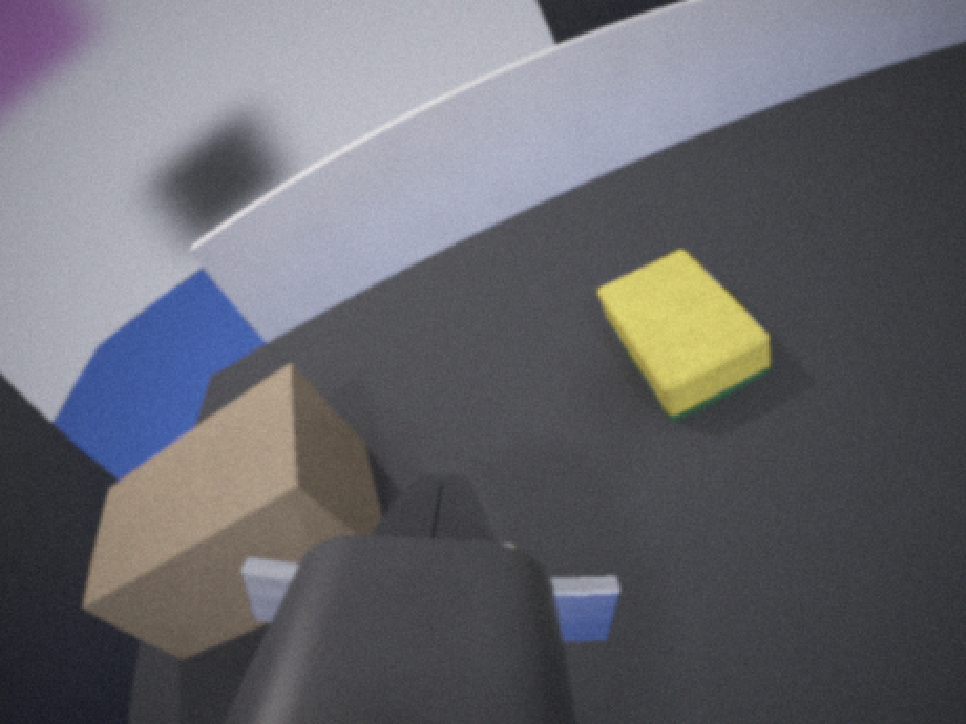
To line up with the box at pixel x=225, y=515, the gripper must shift left.
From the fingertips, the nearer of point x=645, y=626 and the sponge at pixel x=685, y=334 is point x=645, y=626.
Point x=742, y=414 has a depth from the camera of 10.7 inches.
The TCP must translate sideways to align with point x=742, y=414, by 6.6 inches to the right.
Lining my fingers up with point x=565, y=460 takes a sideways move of 2.6 inches to the right.
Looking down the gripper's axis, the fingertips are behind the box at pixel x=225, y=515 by 2.8 inches.
